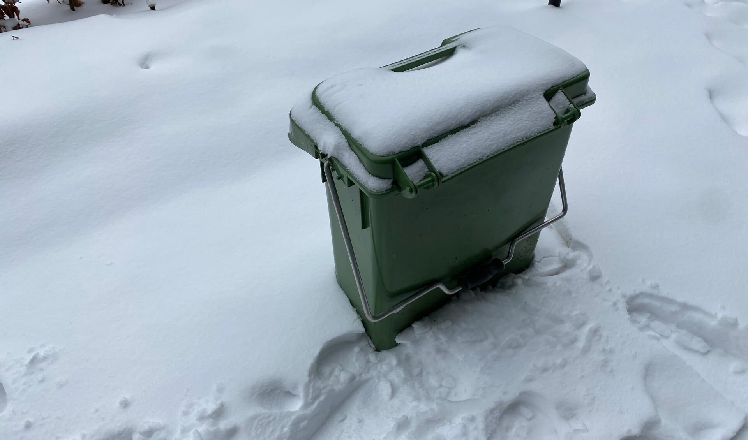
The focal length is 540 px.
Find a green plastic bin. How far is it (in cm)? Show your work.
Pixel: (439, 216)
Endpoints: (338, 278), (594, 99)
Span in pixels = √((594 - 338)² + (278 - 99)²) = 312 px
Real span ≈ 54.5 cm
Distance = focal length × real span / span in pixels = 540 × 54.5 / 312 = 94.3 cm
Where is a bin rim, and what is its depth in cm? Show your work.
Pixel: (417, 152)
Endpoints: (311, 155), (594, 94)
Span in pixels = √((594 - 311)² + (155 - 94)²) = 289 px
Real span ≈ 44.4 cm
Distance = focal length × real span / span in pixels = 540 × 44.4 / 289 = 83.0 cm
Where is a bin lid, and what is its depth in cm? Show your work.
Pixel: (448, 101)
Endpoints: (302, 128), (587, 72)
Span in pixels = √((587 - 302)² + (128 - 72)²) = 290 px
Real span ≈ 45.0 cm
Distance = focal length × real span / span in pixels = 540 × 45.0 / 290 = 83.8 cm
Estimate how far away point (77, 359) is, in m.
1.10
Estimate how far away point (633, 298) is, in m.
1.17
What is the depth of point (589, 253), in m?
1.25
